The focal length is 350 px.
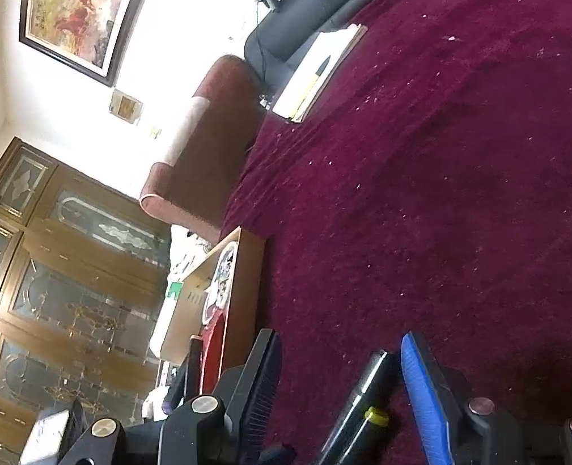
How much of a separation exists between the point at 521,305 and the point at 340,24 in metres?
1.441

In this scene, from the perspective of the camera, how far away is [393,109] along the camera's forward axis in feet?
0.994

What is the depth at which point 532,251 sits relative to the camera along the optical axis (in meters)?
0.137

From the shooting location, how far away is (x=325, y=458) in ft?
0.561

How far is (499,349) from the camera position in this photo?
0.434 feet

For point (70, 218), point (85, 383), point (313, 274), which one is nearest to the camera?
point (313, 274)

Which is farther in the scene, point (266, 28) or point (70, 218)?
point (70, 218)

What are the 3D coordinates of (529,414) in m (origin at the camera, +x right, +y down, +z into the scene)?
(0.099, 0.077, 0.104)

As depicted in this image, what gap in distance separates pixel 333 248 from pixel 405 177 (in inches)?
3.42

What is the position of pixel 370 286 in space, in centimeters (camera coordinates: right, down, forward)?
(5.8, 3.7, 23.2)

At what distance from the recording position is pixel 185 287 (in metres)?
0.423

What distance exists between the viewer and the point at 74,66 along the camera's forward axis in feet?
6.654

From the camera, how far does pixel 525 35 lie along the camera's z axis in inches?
7.28

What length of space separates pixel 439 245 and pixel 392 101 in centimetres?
18.1

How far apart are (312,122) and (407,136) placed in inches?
8.93

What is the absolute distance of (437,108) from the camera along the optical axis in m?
0.246

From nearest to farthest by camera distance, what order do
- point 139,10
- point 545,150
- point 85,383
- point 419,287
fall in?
point 545,150, point 419,287, point 139,10, point 85,383

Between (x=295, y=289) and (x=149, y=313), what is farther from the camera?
(x=149, y=313)

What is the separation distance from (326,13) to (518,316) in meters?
1.479

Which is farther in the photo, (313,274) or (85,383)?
(85,383)

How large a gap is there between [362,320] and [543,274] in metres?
0.125

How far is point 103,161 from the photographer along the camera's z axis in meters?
3.037

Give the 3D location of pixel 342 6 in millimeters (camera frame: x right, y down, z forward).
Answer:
(197, -936, 1206)
